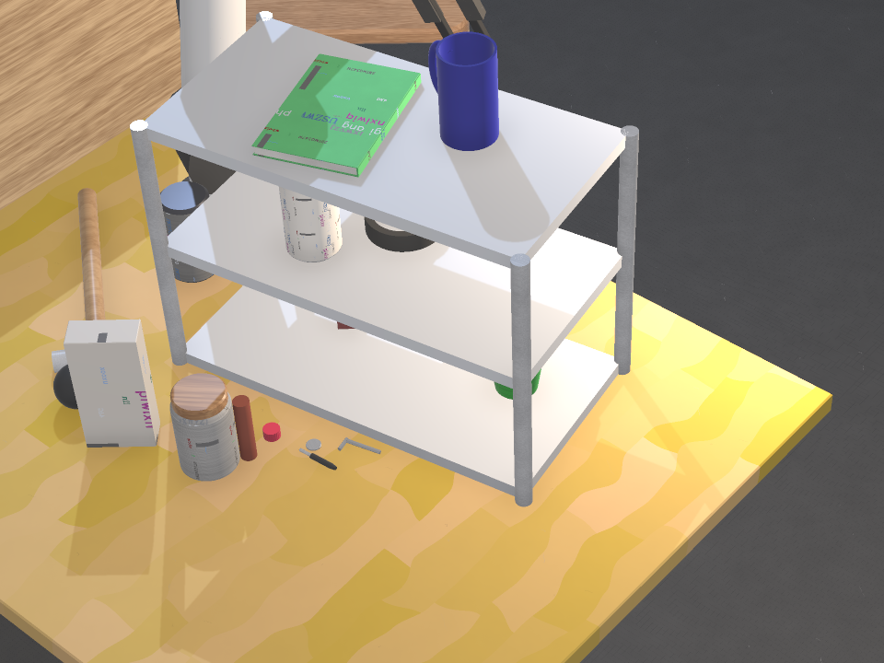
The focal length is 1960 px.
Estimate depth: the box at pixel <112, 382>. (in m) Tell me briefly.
About 2.26 meters from the camera.
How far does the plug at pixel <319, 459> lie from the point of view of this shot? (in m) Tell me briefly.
It's about 2.30 meters away.
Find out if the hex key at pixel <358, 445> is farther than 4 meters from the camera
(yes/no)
No
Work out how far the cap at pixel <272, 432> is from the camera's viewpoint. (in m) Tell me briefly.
Estimated at 2.33 meters.
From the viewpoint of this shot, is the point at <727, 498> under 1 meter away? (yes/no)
No
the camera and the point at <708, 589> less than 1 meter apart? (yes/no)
No
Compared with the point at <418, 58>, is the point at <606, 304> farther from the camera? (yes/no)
No
